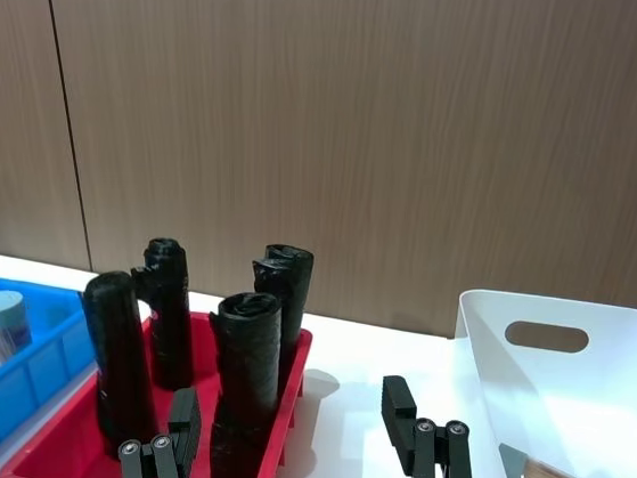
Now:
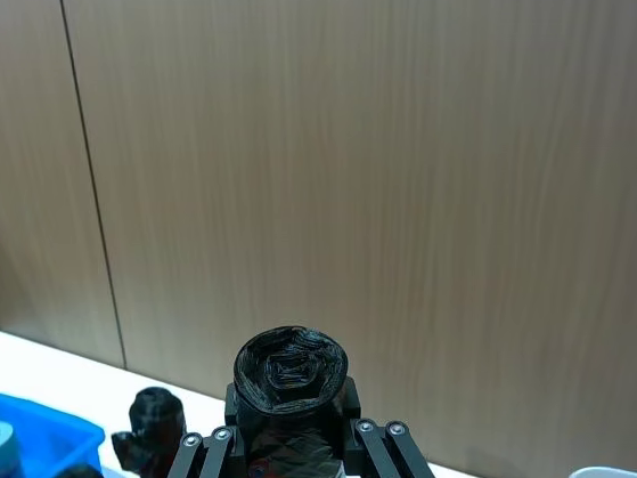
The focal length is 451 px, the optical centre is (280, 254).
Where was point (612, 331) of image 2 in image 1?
[493, 208]
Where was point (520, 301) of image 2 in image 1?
[434, 188]
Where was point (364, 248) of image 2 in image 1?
[319, 149]
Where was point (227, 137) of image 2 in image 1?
[204, 51]
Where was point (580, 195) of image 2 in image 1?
[478, 106]
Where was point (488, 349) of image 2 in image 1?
[409, 227]
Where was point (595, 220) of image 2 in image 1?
[487, 125]
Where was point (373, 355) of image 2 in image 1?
[322, 239]
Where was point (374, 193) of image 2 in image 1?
[329, 103]
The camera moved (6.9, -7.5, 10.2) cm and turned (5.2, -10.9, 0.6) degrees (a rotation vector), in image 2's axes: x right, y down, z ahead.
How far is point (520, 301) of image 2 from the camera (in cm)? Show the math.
In image 1: (434, 188)
Lens distortion: small
With the camera's turn undone = (434, 188) rotated by (-5.2, 10.9, -0.6) degrees = (535, 223)
Shift in y = 223 − 301 = -78 px
Pixels from centre = 223 − 254 = -31 px
Depth = (focal length × move down − pixels from centre × move ahead) ÷ shift = (451 × (-7.5) − (-31) × 10.2) ÷ (-78) = (-3382.5 − (-316.2)) ÷ (-78) = -3066.3 ÷ (-78) = 39.3 cm
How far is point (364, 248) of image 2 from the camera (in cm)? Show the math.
In image 1: (319, 149)
Lens distortion: small
With the camera's turn undone = (319, 149) rotated by (-5.2, 10.9, -0.6) degrees = (406, 188)
Shift in y = 188 − 248 = -60 px
Pixels from centre = 188 − 254 = -66 px
Depth = (focal length × move down − pixels from centre × move ahead) ÷ shift = (451 × (-7.5) − (-66) × 10.2) ÷ (-60) = (-3382.5 − (-673.2)) ÷ (-60) = -2709.3 ÷ (-60) = 45.2 cm
